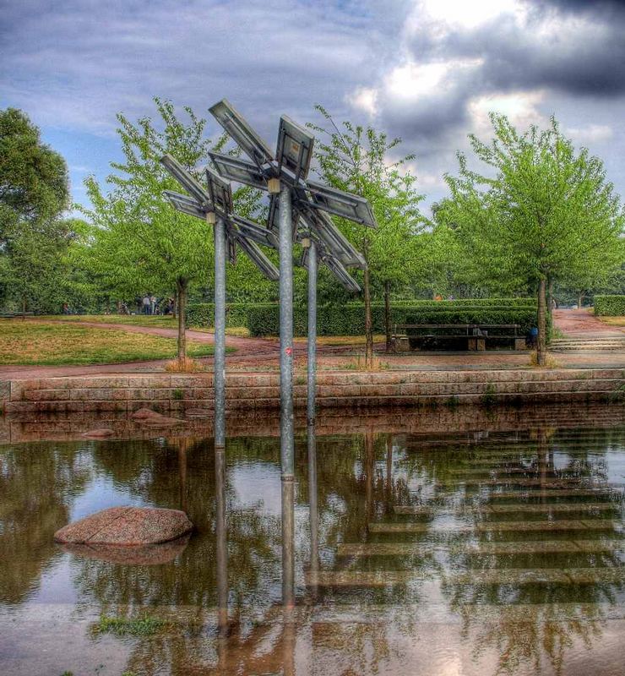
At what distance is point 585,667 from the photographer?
4.09 metres

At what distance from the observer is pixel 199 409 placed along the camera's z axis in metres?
16.3

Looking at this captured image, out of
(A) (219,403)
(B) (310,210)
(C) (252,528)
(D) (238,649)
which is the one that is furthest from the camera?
(A) (219,403)

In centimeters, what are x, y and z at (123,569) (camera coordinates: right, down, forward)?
(-150, 184, 596)

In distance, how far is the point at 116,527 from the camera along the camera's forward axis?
6.84 meters

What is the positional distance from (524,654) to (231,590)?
2108mm

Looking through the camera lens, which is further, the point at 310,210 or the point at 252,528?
the point at 310,210

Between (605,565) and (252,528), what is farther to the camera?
(252,528)

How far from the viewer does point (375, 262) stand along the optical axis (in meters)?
22.1

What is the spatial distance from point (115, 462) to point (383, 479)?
12.9 ft

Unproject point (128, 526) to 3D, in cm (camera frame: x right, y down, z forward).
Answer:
(-168, 171, 684)

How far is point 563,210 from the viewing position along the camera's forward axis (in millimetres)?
18797

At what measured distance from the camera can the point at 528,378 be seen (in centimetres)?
1742

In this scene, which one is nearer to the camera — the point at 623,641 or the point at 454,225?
the point at 623,641

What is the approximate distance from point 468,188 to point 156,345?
13.9m

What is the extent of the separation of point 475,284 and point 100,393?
1238 centimetres

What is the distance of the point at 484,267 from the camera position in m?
21.4

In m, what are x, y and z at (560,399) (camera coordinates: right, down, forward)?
(5.68, 1.40, 17.17)

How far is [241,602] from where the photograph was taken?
512cm

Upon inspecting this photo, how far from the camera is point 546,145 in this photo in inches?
797

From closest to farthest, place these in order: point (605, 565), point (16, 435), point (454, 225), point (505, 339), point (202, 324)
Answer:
1. point (605, 565)
2. point (16, 435)
3. point (505, 339)
4. point (202, 324)
5. point (454, 225)

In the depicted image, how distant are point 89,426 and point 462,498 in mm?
8817

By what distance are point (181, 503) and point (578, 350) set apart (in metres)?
22.5
